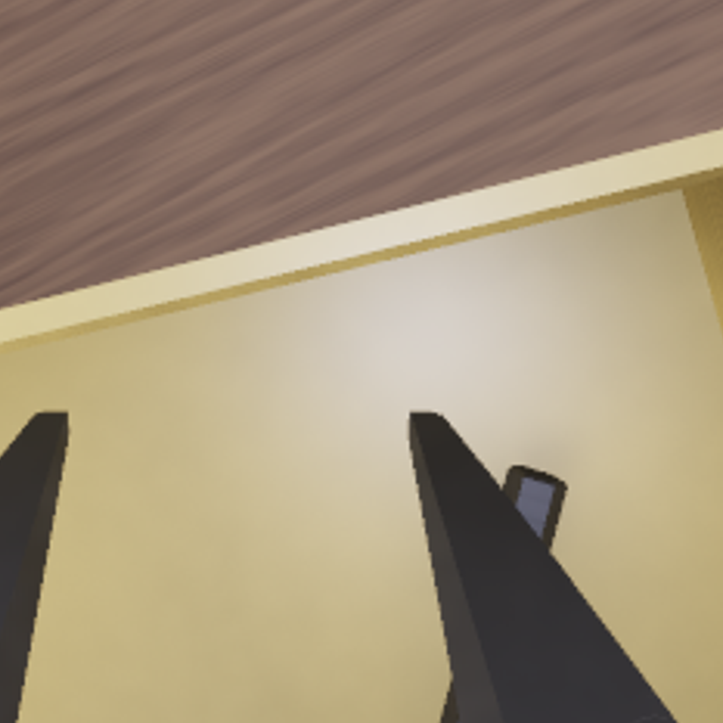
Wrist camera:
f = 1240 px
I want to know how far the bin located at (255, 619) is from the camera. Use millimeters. I'd say 199 millimeters.
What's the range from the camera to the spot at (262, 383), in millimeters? Roughly 196 millimeters from the viewpoint.
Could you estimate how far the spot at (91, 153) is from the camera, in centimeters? 19.9 centimeters or so.
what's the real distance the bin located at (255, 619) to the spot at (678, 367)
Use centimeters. My estimate is 7.4 centimeters.
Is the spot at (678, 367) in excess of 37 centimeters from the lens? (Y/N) N
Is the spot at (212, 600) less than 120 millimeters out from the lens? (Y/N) N
